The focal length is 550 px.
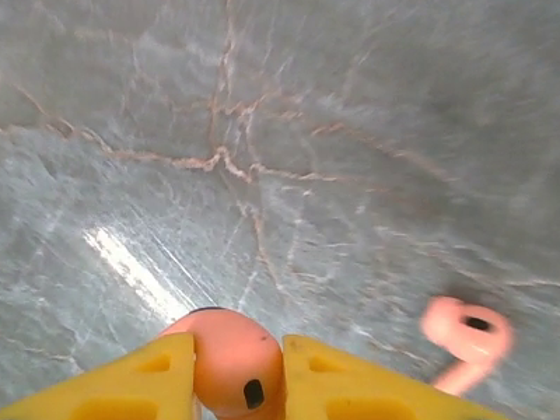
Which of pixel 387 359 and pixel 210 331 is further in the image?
pixel 387 359

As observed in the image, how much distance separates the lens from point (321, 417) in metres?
0.07

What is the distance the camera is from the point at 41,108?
0.18 m

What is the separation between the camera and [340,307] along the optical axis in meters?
0.17

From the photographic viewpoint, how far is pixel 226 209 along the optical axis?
172 millimetres

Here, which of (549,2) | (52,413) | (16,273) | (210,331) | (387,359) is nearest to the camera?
(52,413)

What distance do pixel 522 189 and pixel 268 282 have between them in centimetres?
7.7

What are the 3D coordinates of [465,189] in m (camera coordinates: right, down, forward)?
(0.051, -0.006, 0.156)

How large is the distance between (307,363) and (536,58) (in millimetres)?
111

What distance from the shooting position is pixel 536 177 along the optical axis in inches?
5.96

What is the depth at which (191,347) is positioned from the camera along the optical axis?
85 mm

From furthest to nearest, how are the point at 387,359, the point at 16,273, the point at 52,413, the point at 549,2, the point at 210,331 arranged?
the point at 16,273 → the point at 387,359 → the point at 549,2 → the point at 210,331 → the point at 52,413

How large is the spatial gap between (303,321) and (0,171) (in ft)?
0.39

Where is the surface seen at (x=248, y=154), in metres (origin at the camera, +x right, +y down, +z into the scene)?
(-0.010, -0.017, 0.168)

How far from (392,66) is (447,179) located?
36 millimetres

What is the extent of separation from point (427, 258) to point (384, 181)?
2.5 cm

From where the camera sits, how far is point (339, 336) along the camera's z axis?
0.554 ft

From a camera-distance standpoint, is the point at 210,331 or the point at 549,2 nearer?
the point at 210,331

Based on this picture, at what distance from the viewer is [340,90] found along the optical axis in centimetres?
16.0

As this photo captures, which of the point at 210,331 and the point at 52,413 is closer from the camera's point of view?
the point at 52,413

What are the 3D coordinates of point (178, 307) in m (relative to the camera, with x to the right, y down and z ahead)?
(-0.033, 0.031, 0.180)

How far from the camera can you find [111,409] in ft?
0.24
